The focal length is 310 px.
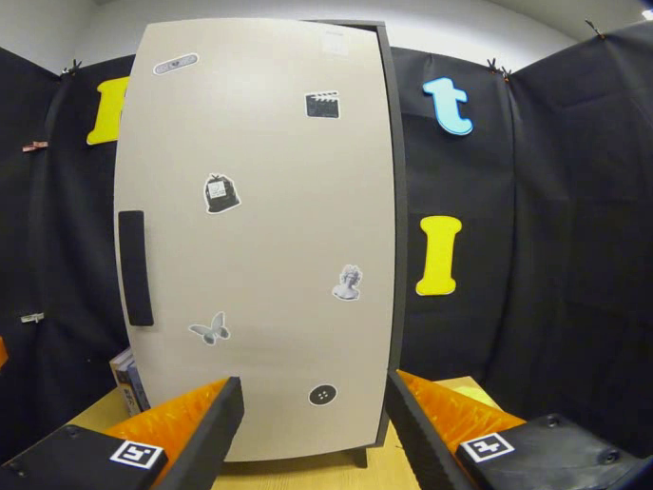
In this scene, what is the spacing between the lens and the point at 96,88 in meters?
0.63

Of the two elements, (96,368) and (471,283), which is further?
(471,283)

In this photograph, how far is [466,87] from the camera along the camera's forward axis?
98.9 cm

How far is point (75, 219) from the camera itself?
634mm

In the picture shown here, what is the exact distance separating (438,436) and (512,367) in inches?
50.09

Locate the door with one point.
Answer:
[265,234]

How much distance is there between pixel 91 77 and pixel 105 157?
1.155 feet

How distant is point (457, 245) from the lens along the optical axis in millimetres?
1058

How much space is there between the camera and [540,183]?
914mm

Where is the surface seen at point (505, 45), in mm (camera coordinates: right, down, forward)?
(949, -1147, 1038)

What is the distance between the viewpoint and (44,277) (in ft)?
1.98

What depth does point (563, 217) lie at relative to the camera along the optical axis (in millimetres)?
822

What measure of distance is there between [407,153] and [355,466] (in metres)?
1.06

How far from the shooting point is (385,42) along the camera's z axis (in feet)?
1.27

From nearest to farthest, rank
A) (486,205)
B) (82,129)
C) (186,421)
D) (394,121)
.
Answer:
(186,421) < (394,121) < (82,129) < (486,205)

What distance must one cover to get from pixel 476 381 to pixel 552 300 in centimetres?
57.4

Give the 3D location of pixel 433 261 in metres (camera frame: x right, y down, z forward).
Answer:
(0.395, 0.068, 1.070)

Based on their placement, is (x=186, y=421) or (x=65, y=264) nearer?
(x=186, y=421)
